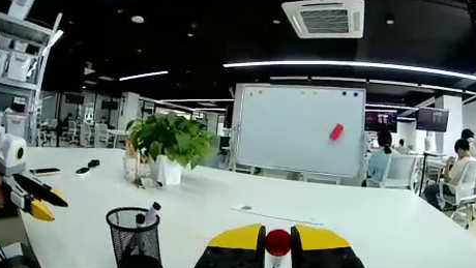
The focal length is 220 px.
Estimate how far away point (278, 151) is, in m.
1.519
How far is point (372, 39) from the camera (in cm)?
310.5
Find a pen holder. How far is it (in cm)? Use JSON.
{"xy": [135, 239], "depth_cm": 22.7}
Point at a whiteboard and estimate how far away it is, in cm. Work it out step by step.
Location: (289, 122)
Edge pixels: (240, 126), (363, 133)
Span in pixels = sqrt((363 - 240)^2 + (133 - 126)^2) = 123 px
Actual span: about 87.6 cm
Depth = focal length * actual span / span in pixels = 220 * 87.6 / 123 = 156.7 cm
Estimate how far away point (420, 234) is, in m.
0.434
